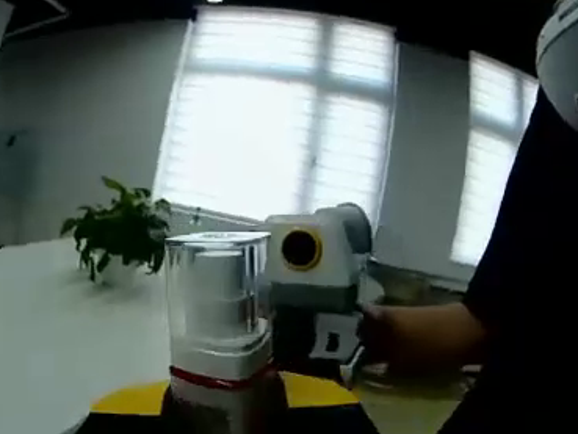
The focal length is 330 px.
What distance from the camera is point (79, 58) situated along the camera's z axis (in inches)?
97.64

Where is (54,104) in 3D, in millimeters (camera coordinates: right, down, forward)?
(-2211, -1139, 2488)

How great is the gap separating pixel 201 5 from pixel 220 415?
315.2 centimetres

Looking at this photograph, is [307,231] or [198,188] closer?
[307,231]

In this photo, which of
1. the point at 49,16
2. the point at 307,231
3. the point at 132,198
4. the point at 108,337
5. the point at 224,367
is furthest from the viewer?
the point at 49,16

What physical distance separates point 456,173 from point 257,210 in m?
1.620

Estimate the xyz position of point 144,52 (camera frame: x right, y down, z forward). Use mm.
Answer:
(-1205, -1481, 2478)

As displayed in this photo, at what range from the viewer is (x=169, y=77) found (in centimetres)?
248.3

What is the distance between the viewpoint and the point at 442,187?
2.399m

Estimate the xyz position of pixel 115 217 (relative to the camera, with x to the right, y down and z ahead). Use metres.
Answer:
(-0.543, -0.002, 0.942)

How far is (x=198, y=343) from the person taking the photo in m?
0.090

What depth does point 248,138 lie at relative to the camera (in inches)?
98.91

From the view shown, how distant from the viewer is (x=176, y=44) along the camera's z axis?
247.4 centimetres

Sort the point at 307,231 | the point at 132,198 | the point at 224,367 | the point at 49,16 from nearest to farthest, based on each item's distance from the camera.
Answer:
the point at 224,367, the point at 307,231, the point at 132,198, the point at 49,16

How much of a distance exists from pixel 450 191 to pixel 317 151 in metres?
1.106

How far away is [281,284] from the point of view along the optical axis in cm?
21.8

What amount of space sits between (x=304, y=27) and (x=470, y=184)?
1.822 meters

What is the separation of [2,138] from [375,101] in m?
3.695

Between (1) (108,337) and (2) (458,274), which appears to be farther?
(2) (458,274)

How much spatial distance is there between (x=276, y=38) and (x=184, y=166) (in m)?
1.318

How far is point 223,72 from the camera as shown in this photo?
2.495 metres

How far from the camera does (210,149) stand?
252.8 cm

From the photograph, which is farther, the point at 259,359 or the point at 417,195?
the point at 417,195
